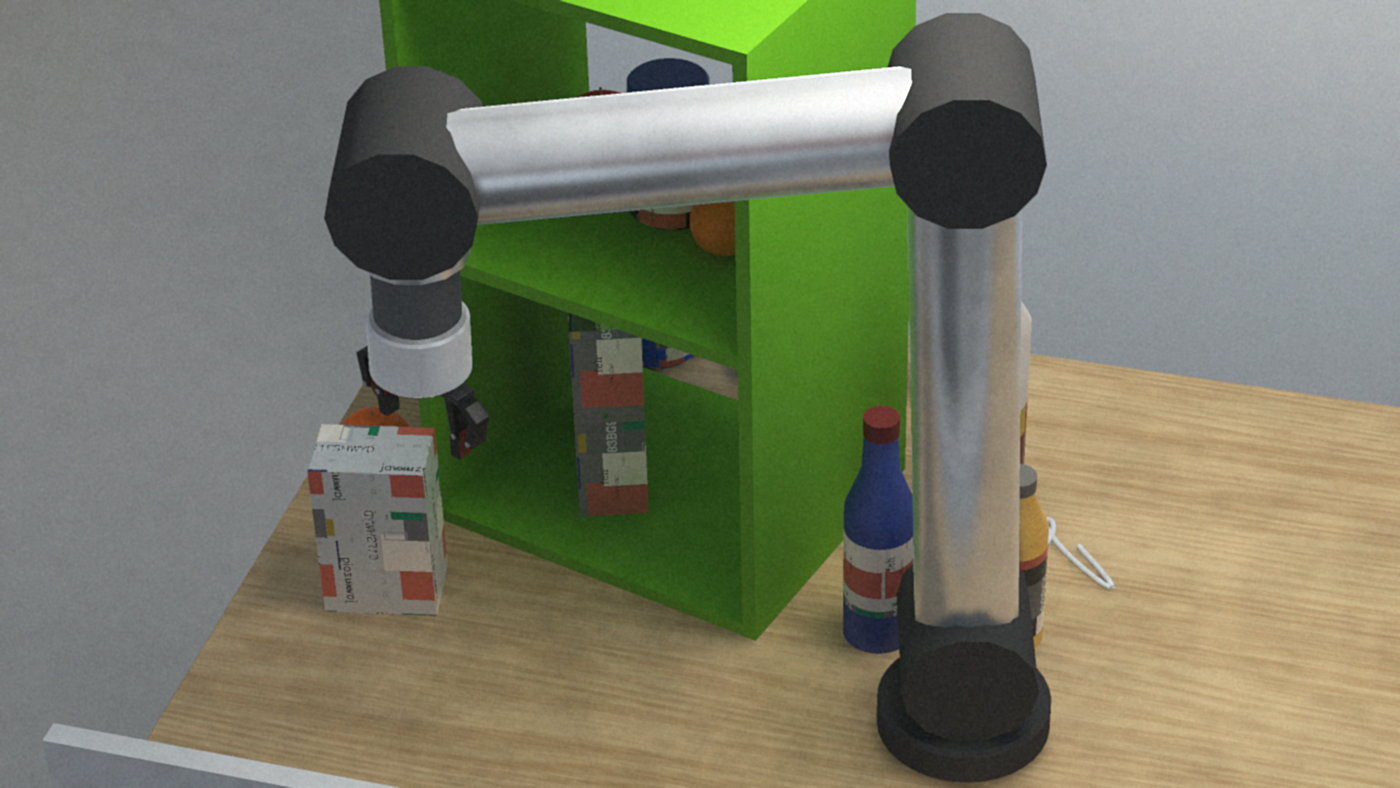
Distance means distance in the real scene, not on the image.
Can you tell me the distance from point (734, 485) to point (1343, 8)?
0.800 metres

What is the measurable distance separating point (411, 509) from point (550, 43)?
1.402 ft

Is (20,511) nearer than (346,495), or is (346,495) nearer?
(346,495)

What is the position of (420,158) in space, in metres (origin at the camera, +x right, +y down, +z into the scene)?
(-0.194, -0.164, 2.106)

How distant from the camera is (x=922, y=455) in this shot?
90.66 inches

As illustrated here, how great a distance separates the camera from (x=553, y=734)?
250.6 cm

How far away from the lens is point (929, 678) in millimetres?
2394

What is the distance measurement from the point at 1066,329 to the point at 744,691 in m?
0.908

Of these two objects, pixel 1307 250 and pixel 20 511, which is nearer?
pixel 1307 250

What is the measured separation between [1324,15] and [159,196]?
2.177 m

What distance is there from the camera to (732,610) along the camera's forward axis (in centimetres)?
260.4

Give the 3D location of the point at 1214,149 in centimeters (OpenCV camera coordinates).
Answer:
(53.0, -25.2, 312.5)

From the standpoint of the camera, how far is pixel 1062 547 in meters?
2.673

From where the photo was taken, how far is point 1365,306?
3.188 meters

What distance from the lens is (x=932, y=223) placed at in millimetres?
2164

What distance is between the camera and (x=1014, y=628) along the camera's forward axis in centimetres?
239.8

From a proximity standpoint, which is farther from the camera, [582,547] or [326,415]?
[326,415]
